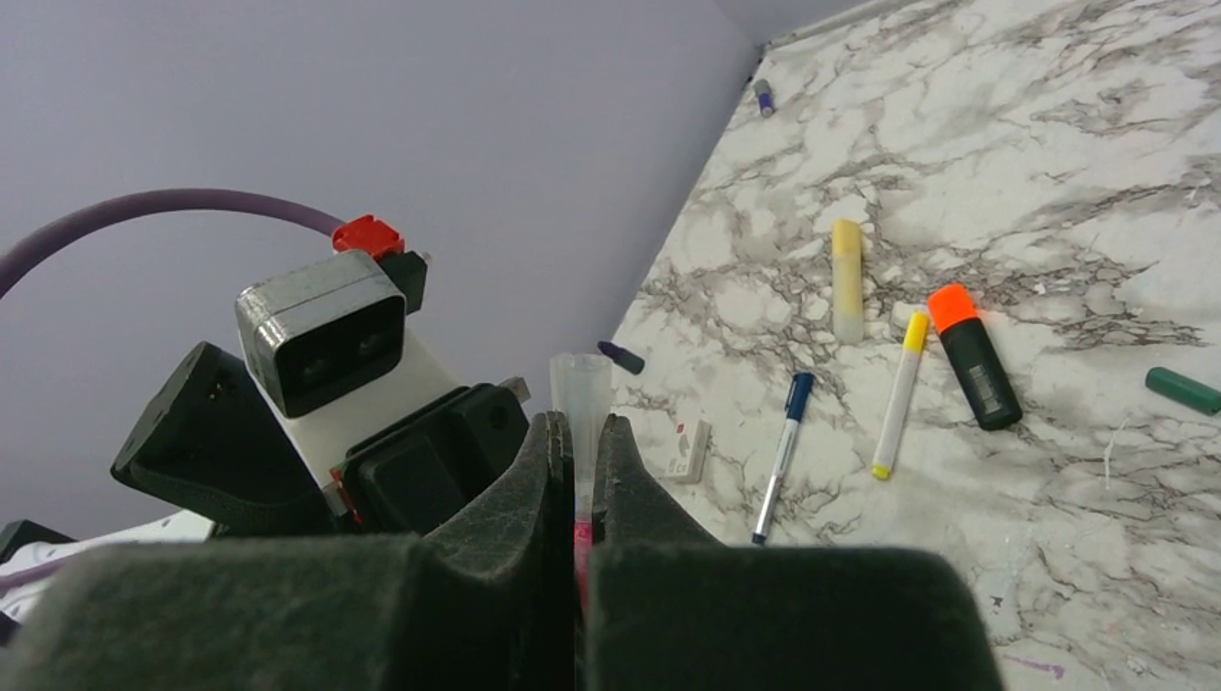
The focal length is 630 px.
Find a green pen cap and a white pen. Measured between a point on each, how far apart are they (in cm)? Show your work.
Green pen cap: pixel (1168, 382), depth ≈ 31.1 cm
White pen: pixel (917, 327), depth ≈ 44.1 cm
Difference in the image plane ≈ 7.1 cm
Depth difference = 44.1 - 31.1 = 13.0 cm
Distance = √(difference in the image plane² + depth difference²) = √(7.1² + 13.0²) = 14.8 cm
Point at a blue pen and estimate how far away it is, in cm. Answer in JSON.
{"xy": [802, 380], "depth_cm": 50.0}
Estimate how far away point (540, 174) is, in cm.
76.3
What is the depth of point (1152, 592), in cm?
28.8
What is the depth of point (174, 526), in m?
0.340
